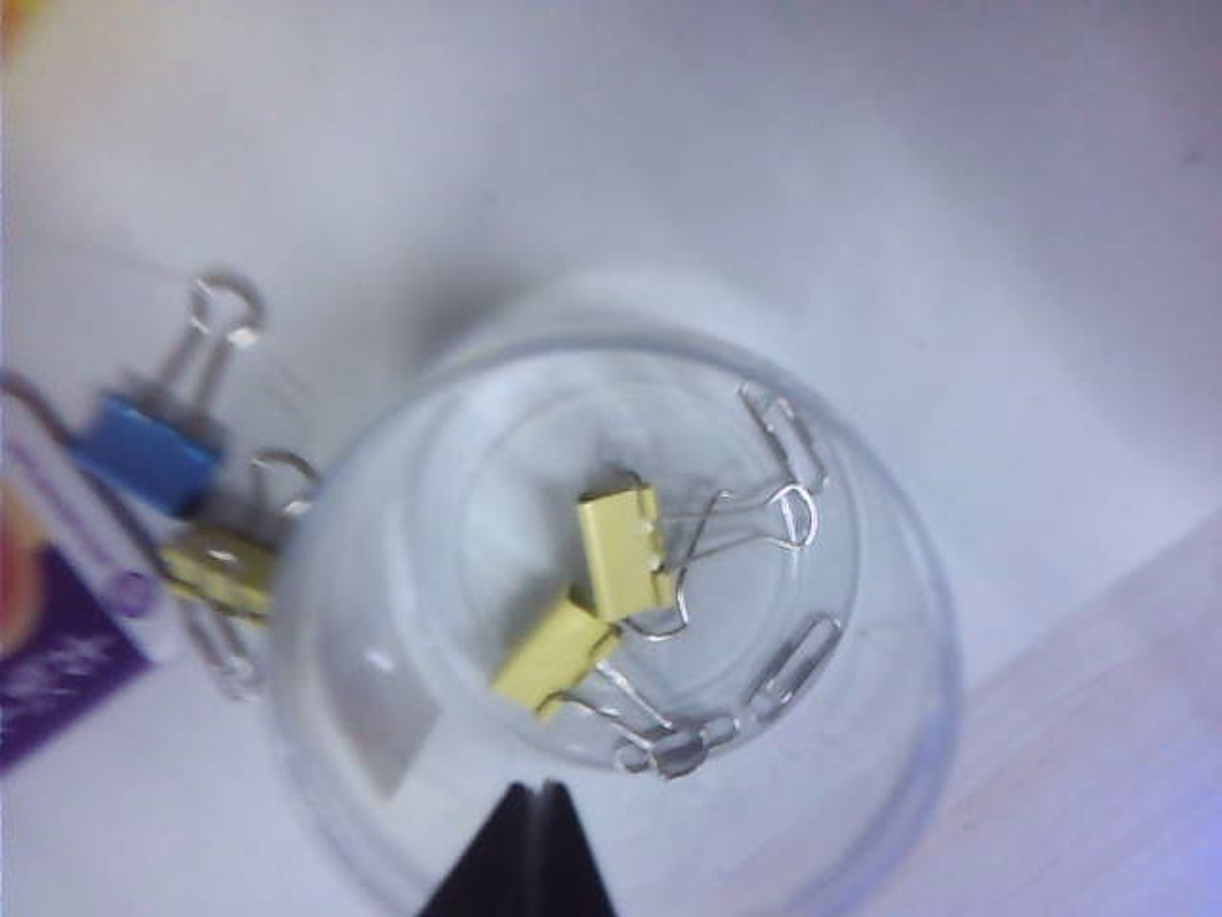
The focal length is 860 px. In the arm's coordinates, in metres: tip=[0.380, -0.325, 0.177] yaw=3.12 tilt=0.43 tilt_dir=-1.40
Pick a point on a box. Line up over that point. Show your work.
Box: at (631, 631)
Where the gripper would land: (616, 613)
Gap right in the image ≈ 0.002 m
Gap up in the image ≈ -0.007 m
Image right, in the arm's axes = (cos(yaw), sin(yaw)) = (cos(3.12), sin(3.12)) = (-1.000, 0.022)
Image up, in the arm's axes = (-sin(yaw), cos(yaw)) = (-0.022, -1.000)
Move = gap right × image right + gap up × image up = 0.002 × (-1.000, 0.022) + (-0.007) × (-0.022, -1.000) = (-0.002, 0.007) m
Target = tip + move = (0.380, -0.325) + (-0.002, 0.007) = (0.378, -0.318) m
Distance to move = √((-0.002)² + 0.007²) = 0.007 m
Lined up before moving (within 0.02 m)? 0.007 < 0.02, so yes
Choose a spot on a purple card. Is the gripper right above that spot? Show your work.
Purple card: at (56, 631)
Where the gripper would land: (616, 613)
Gap right in the image ≈ -0.123 m
Gap up in the image ≈ -0.010 m
Image right, in the arm's axes = (cos(yaw), sin(yaw)) = (cos(3.12), sin(3.12)) = (-1.000, 0.022)
Image up, in the arm's axes = (-sin(yaw), cos(yaw)) = (-0.022, -1.000)
Move = gap right × image right + gap up × image up = -0.123 × (-1.000, 0.022) + (-0.010) × (-0.022, -1.000) = (0.123, 0.007) m
Target = tip + move = (0.380, -0.325) + (0.123, 0.007) = (0.503, -0.318) m
Distance to move = √(0.123² + 0.007²) = 0.123 m
Lined up (within 0.02 m)? 0.123 ≥ 0.02, so no
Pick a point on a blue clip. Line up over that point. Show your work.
Blue clip: at (159, 442)
Where the gripper would land: (616, 613)
Gap right in the image ≈ -0.095 m
Gap up in the image ≈ 0.032 m
Image right, in the arm's axes = (cos(yaw), sin(yaw)) = (cos(3.12), sin(3.12)) = (-1.000, 0.022)
Image up, in the arm's axes = (-sin(yaw), cos(yaw)) = (-0.022, -1.000)
Move = gap right × image right + gap up × image up = -0.095 × (-1.000, 0.022) + 0.032 × (-0.022, -1.000) = (0.094, -0.034) m
Target = tip + move = (0.380, -0.325) + (0.094, -0.034) = (0.474, -0.359) m
Distance to move = √(0.094² + (-0.034)²) = 0.100 m
Lined up before moving (within 0.02 m)? 0.100 ≥ 0.02, so no
